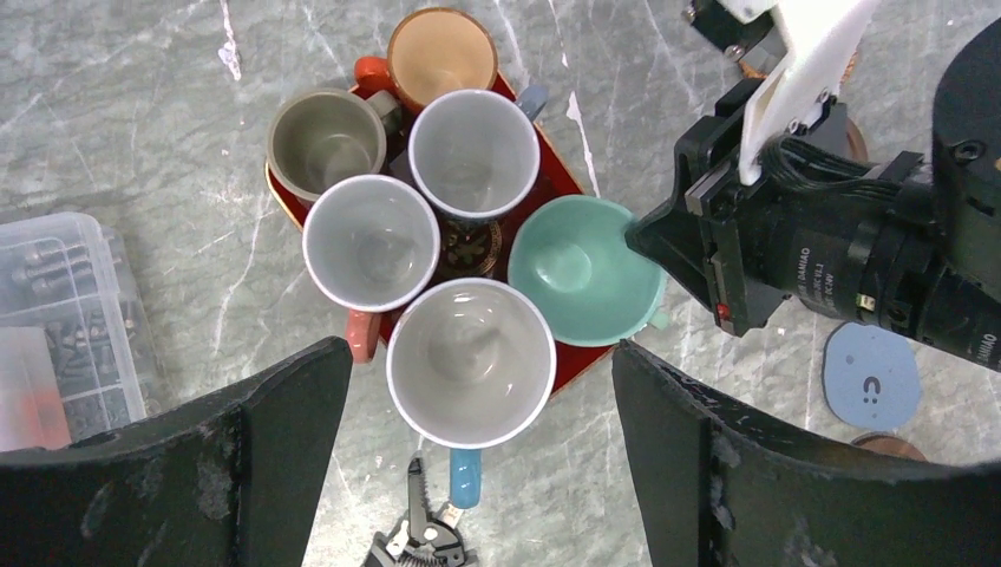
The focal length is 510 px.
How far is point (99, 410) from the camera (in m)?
0.280
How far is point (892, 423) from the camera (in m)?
0.392
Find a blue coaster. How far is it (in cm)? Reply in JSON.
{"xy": [870, 365], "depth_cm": 39.1}
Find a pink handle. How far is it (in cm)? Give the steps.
Position in the image: (362, 321)
Edges: (358, 363), (364, 312)
Apparent size = sqrt((364 - 358)^2 + (363 - 312)^2) = 51 px
Real size ≈ 2.8 cm
Depth = focal length * real size / apparent size = 510 * 2.8 / 51 = 28.0 cm
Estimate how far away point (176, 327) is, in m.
0.326
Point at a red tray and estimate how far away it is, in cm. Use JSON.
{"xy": [557, 183], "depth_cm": 35.8}
